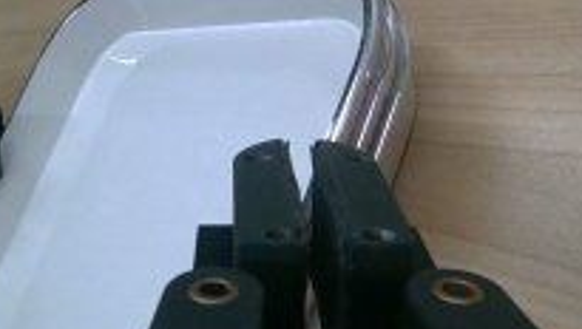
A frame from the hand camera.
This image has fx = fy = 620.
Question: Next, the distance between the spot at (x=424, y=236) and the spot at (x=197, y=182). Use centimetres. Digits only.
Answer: 7.2

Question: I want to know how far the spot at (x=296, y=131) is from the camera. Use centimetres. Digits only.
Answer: 16.3

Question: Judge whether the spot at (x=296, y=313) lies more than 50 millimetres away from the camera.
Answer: Yes

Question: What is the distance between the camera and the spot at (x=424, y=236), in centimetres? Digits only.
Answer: 13.2

